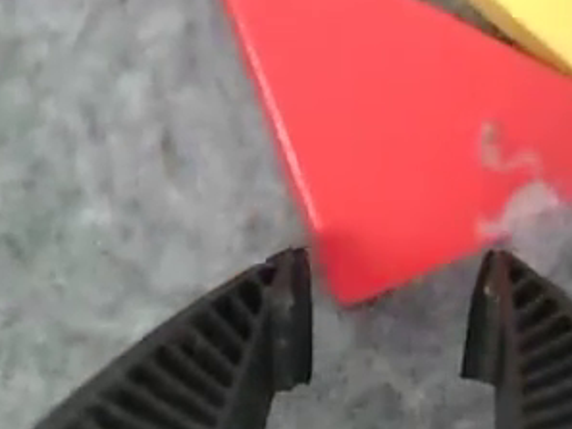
For the log: distance between the red triangle seen at (407, 122) and point (35, 145), in millimetres? Answer in a sentence.
Answer: My estimate is 57 mm.
point (251, 406) vs the red triangle seen at (407, 122), which is further away
Answer in a sentence.
Answer: The red triangle seen at (407, 122) is more distant.
Point (443, 256) — depth, in millimetres? Answer in a sentence.
Answer: Its depth is about 139 mm.
How much distance separates the camera from point (16, 187), in millimetres? Answer in a sentence.
Answer: The camera is 138 mm from point (16, 187).
